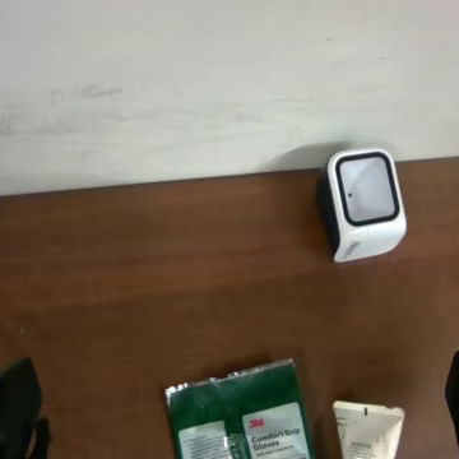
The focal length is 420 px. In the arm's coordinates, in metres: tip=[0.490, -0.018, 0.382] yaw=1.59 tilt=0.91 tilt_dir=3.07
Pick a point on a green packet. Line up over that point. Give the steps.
Green packet: pixel (237, 413)
Where the gripper would land: (201, 417)
Gap right in the picture ≈ 0.038 m
Gap up in the picture ≈ 0.003 m
Picture right, in the arm's axes = (cos(yaw), sin(yaw)) = (cos(1.59), sin(1.59)) = (-0.019, 1.000)
Picture up, in the arm's axes = (-sin(yaw), cos(yaw)) = (-1.000, -0.019)
Move = gap right × picture right + gap up × picture up = 0.038 × (-0.019, 1.000) + 0.003 × (-1.000, -0.019) = (-0.004, 0.038) m
Target = tip + move = (0.490, -0.018) + (-0.004, 0.038) = (0.486, 0.020) m
Length of the move = √((-0.004)² + 0.038²) = 0.038 m
Lined up before moving (within 0.02 m)? 0.038 ≥ 0.02, so no
